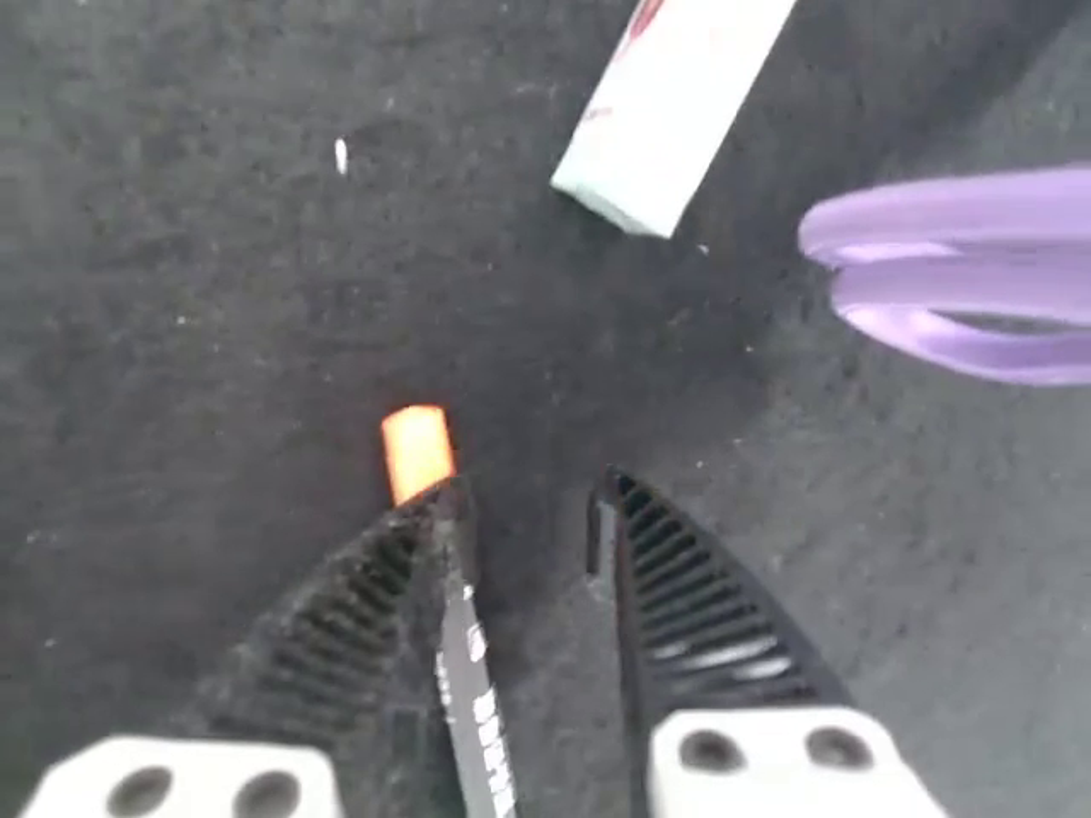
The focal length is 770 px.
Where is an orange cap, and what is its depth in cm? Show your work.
Pixel: (415, 433)
Edge pixels: (386, 458), (450, 446)
Span in pixels = √((450 − 386)² + (458 − 446)²) = 65 px
Actual span ≈ 1.0 cm
Depth = focal length × actual span ÷ span in pixels = 770 × 1.0 ÷ 65 = 11.8 cm
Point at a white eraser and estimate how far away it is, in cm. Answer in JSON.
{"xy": [679, 75], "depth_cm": 10.9}
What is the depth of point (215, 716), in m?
0.083
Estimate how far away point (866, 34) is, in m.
0.135
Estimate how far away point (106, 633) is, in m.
0.121
